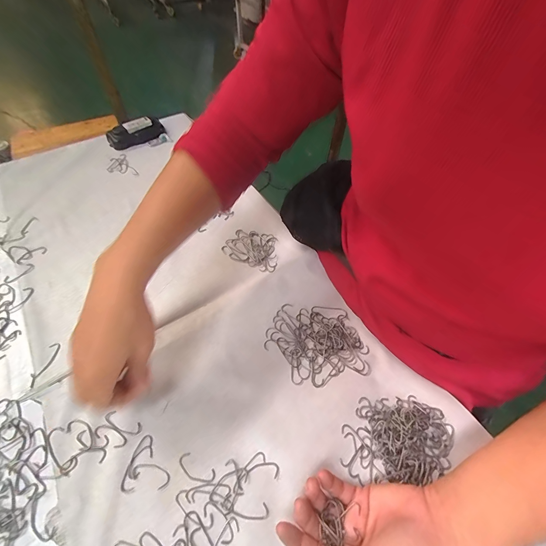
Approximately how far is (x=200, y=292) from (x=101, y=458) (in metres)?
0.201

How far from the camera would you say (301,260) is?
16.48 inches

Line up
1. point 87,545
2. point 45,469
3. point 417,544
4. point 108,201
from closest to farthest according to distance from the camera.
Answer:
point 417,544, point 87,545, point 45,469, point 108,201

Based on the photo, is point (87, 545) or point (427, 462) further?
point (427, 462)

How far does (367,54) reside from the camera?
17.2 cm

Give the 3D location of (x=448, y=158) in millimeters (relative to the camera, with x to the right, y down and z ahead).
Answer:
(99, -64, 163)

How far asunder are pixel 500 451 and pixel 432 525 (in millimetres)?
83

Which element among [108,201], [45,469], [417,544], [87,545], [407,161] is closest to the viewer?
[407,161]

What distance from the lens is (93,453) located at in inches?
11.18

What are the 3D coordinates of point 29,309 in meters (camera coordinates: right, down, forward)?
(-0.309, 0.046, 0.370)

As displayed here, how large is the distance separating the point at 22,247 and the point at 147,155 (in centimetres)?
27.7

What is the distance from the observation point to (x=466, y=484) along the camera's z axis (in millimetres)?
227

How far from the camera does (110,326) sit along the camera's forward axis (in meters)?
0.233

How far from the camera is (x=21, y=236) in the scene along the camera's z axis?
43.2cm

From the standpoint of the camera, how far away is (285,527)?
0.234m

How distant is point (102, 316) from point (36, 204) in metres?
0.369

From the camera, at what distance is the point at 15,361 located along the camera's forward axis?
13.02 inches

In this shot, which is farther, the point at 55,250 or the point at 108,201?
the point at 108,201

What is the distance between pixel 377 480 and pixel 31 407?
1.179 ft

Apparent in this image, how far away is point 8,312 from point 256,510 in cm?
36.8

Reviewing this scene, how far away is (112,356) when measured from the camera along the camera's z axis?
23.4 cm

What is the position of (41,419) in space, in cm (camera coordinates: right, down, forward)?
(-23.9, 15.1, 30.1)

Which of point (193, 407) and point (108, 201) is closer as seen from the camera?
point (193, 407)
